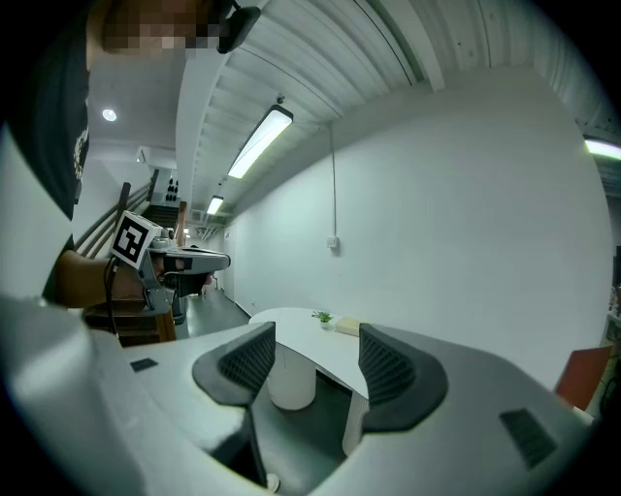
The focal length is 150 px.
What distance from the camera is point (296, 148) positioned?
1.615 m

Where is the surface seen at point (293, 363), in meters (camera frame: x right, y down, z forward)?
(-0.123, 0.777, 0.841)

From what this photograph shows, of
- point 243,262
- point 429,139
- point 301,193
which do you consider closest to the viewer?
point 429,139

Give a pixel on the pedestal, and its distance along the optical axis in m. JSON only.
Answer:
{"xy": [291, 379], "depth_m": 0.845}

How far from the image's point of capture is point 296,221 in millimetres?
1526

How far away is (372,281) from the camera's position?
91.8 cm

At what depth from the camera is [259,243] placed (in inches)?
85.36

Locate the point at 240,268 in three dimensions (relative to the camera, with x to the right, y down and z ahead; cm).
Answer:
(-147.4, 40.3, 283.3)

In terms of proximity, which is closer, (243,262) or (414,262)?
(414,262)

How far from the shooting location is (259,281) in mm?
2129

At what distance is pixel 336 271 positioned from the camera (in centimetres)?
113.7

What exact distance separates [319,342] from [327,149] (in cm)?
156.3

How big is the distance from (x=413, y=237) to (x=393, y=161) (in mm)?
530

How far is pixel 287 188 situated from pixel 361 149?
97.6 centimetres

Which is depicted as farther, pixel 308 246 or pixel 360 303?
pixel 308 246

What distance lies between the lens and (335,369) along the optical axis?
490mm

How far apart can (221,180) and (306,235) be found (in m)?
2.116

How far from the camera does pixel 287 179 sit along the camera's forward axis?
5.599 feet
